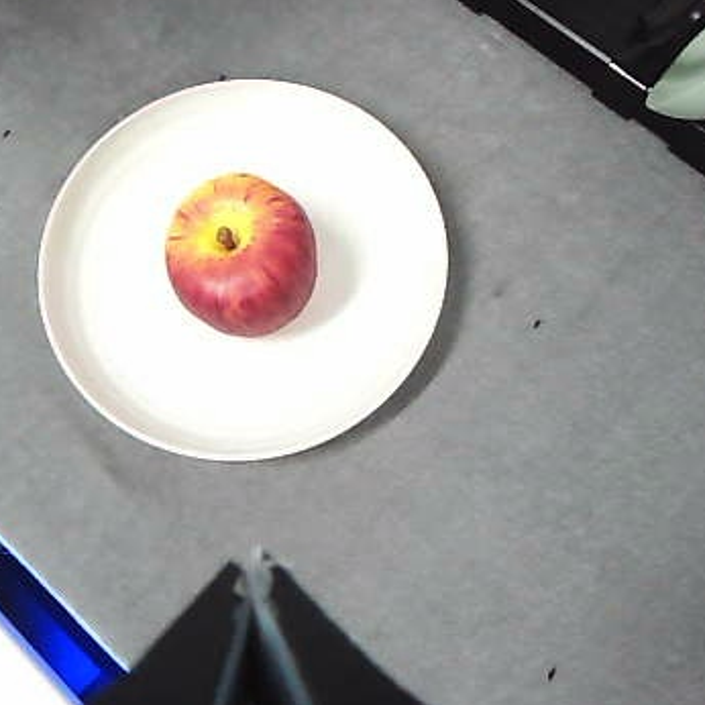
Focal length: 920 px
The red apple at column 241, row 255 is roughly 68 millimetres across.
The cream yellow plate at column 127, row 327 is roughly 202 millimetres across.
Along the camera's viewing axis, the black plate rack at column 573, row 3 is 491 millimetres out.
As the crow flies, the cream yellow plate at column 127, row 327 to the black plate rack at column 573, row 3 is 293 millimetres.
